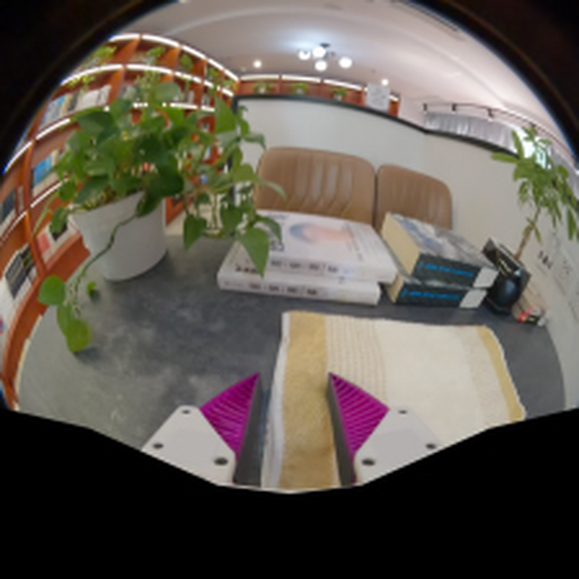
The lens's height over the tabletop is 20 cm.
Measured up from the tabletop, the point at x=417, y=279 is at 4 cm.
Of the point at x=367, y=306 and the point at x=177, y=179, the point at x=177, y=179 is higher.
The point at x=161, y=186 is 14 cm above the tabletop.
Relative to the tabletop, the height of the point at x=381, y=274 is 4 cm.
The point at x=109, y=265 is 3 cm above the tabletop.
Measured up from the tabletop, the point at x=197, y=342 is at 0 cm.
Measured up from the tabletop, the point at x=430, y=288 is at 3 cm.
